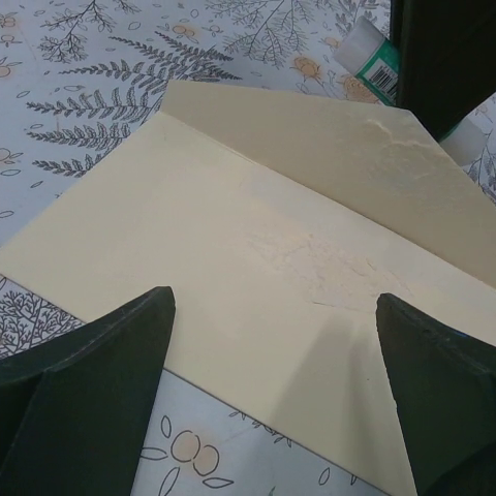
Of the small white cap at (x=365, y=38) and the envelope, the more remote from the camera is the envelope.
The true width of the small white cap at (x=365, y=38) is 0.5 inches.
